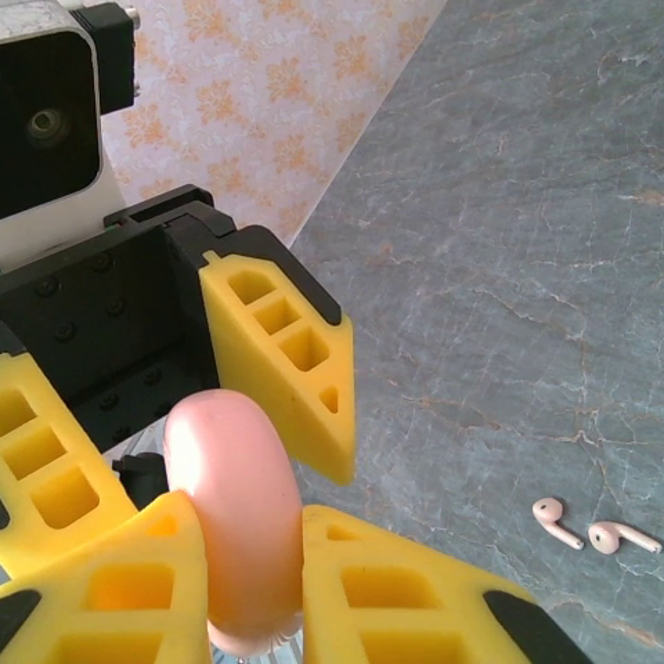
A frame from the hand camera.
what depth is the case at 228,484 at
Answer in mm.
The case at 228,484 is at a depth of 86 mm.

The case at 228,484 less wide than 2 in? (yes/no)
Yes

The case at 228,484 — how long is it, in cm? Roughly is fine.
The span of the case at 228,484 along its longest direction is 4 cm.

